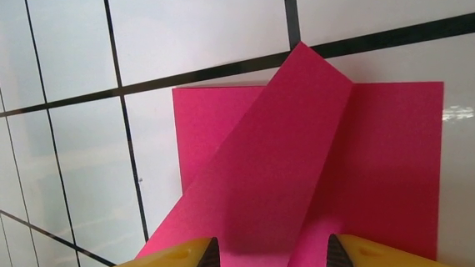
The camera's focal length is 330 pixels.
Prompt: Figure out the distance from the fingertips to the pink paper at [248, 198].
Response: 1.8cm

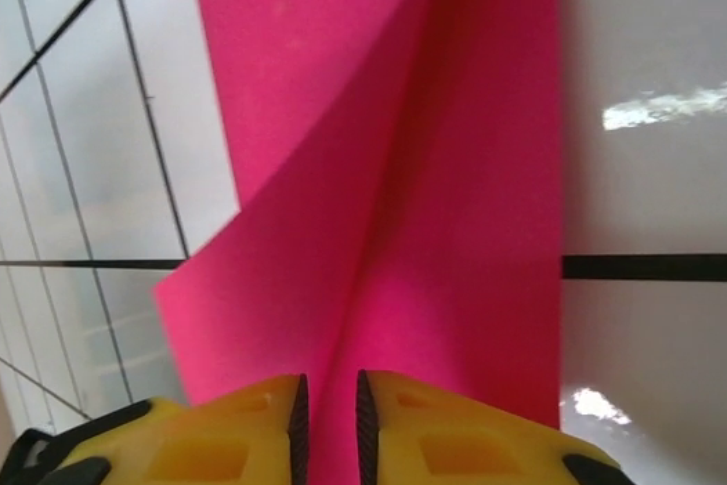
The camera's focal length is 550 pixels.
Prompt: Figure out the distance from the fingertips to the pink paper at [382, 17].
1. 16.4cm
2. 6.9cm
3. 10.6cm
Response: 2

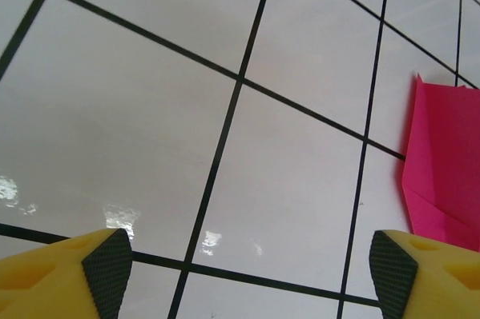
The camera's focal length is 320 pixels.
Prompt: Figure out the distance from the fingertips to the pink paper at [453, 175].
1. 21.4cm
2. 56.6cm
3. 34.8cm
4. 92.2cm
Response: 1

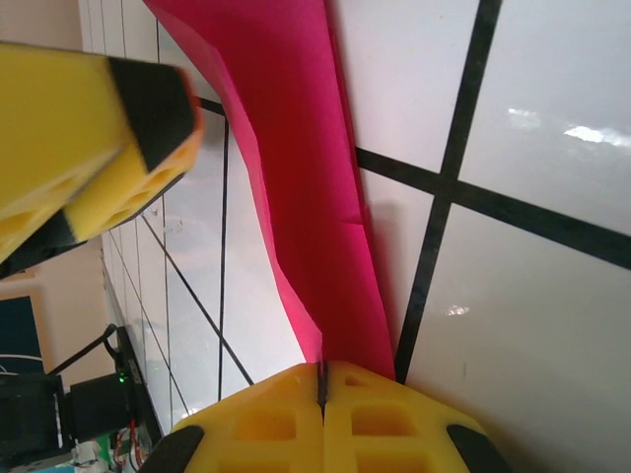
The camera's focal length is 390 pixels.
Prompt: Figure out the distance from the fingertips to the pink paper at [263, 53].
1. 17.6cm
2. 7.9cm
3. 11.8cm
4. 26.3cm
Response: 2

